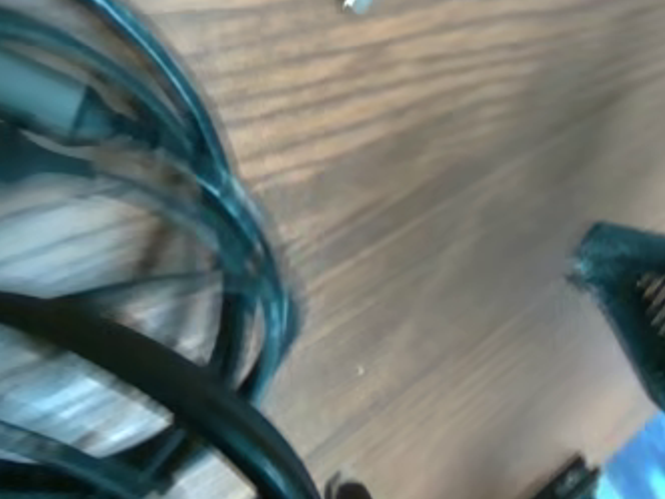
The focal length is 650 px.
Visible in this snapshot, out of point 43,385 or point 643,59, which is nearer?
point 43,385

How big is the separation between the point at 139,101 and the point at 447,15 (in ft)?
0.321

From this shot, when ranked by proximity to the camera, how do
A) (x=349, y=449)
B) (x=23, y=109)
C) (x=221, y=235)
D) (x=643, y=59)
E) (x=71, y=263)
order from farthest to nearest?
1. (x=643, y=59)
2. (x=349, y=449)
3. (x=221, y=235)
4. (x=71, y=263)
5. (x=23, y=109)

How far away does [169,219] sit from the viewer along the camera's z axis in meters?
0.158

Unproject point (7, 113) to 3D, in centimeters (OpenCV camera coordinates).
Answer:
(-6.2, -2.6, 12.4)

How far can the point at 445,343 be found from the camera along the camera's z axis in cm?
27.4

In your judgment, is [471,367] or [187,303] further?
[471,367]

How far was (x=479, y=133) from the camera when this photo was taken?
22.6 cm

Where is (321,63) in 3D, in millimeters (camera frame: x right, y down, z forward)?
(-3, -47, 169)

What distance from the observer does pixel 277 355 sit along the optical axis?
0.201 metres

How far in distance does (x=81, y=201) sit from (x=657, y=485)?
1.063 meters

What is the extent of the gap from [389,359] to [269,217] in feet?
0.315

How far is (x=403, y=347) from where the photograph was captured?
0.254 meters

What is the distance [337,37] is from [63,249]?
0.280 feet

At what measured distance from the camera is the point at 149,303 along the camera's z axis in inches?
6.47

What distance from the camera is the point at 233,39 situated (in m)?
0.150

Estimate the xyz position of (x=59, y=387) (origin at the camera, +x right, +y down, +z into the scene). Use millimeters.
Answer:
(-67, 34, 156)

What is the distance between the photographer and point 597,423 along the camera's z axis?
471mm

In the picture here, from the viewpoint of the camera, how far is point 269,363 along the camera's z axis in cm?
20.0

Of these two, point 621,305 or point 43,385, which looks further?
point 621,305

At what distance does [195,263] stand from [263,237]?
2.1 cm

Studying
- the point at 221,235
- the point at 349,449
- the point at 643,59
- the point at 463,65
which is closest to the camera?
the point at 221,235

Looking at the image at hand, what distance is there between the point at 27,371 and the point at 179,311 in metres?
0.040
